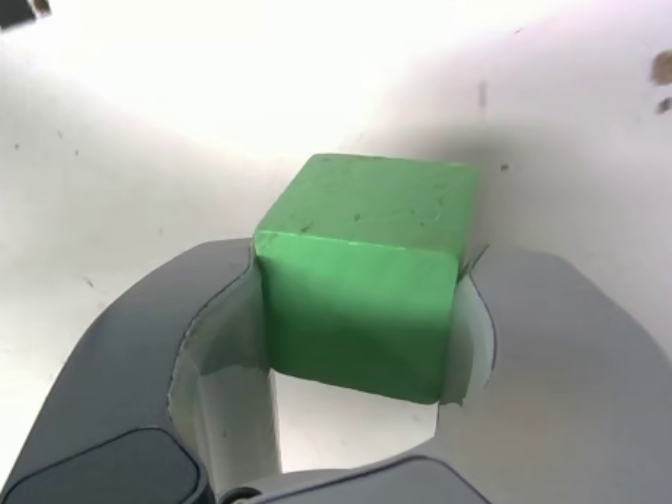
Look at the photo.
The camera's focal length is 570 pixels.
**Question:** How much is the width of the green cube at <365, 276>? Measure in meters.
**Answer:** 0.038

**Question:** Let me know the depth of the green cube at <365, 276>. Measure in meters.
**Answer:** 0.107

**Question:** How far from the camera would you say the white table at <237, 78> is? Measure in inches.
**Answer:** 9.7

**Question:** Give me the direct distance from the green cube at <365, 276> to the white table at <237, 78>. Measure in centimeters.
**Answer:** 17.0

